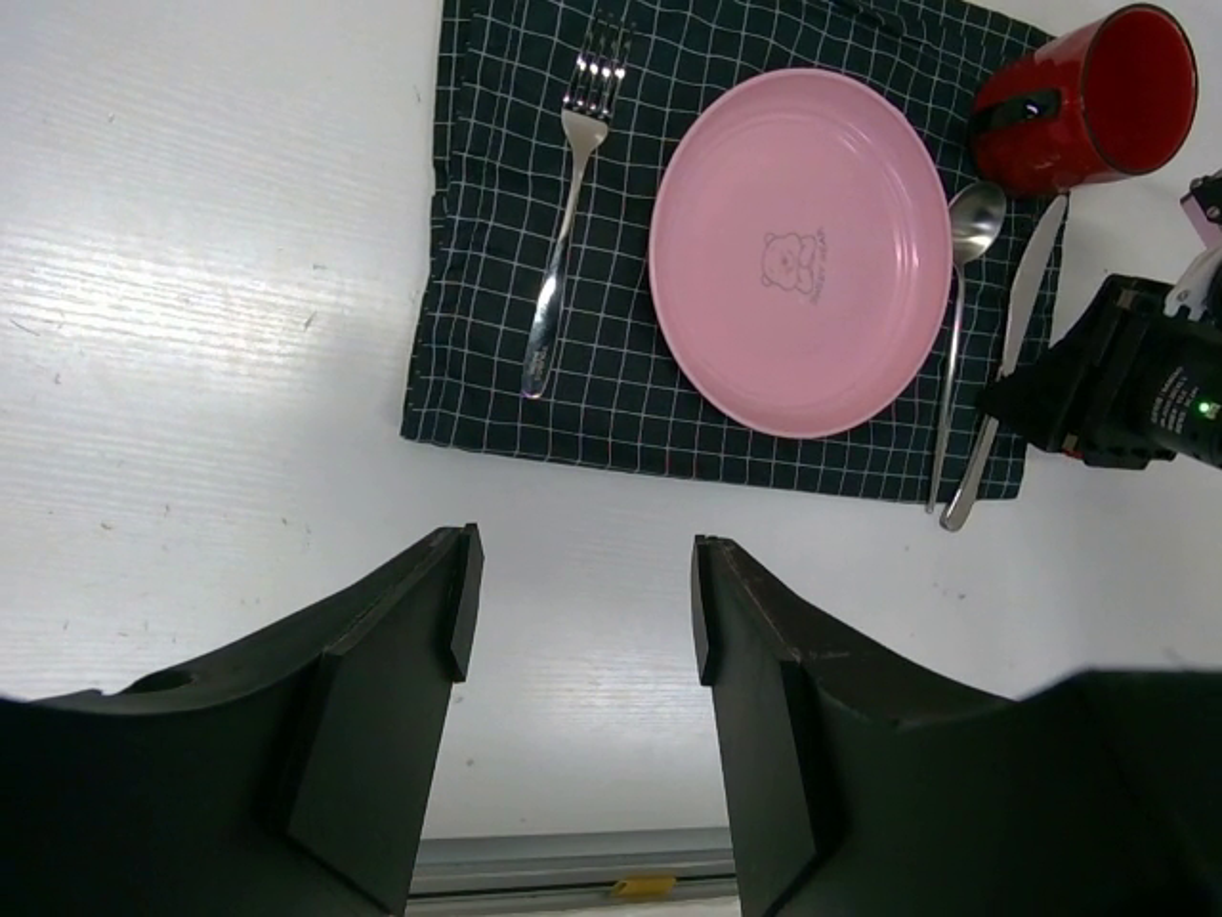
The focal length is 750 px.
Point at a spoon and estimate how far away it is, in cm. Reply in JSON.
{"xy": [961, 287], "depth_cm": 46.9}
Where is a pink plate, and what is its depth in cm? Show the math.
Position in the image: (799, 249)
Endpoints: (800, 69), (800, 436)
Span in pixels = 436 - 69 = 367 px
Real span ≈ 19.8 cm
Distance = focal length × real span / span in pixels = 750 × 19.8 / 367 = 40.5 cm
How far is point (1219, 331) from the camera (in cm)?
37.4
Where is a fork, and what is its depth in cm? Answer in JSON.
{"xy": [587, 134], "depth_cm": 38.2}
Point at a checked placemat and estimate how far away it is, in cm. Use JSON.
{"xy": [478, 230], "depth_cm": 36.9}
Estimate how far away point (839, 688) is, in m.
0.073
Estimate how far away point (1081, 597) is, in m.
0.559
